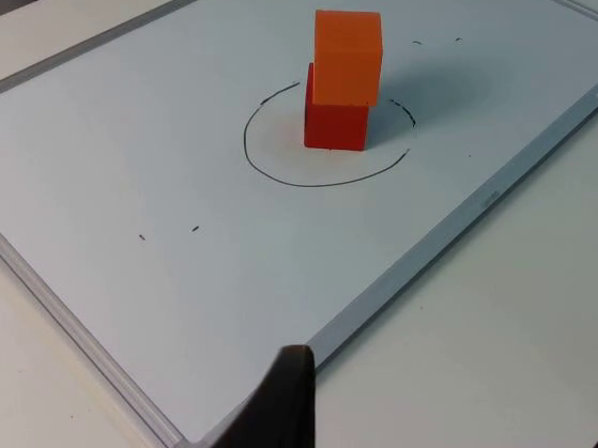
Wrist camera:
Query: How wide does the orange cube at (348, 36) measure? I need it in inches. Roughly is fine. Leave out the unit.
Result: 2
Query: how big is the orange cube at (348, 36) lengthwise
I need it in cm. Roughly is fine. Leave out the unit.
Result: 7
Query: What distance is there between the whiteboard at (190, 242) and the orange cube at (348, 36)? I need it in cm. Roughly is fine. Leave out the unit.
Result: 19
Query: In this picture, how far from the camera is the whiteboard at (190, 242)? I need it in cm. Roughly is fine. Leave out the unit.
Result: 48
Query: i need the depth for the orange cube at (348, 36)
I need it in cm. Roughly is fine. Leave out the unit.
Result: 48
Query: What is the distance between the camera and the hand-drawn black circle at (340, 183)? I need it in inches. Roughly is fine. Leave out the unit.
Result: 21
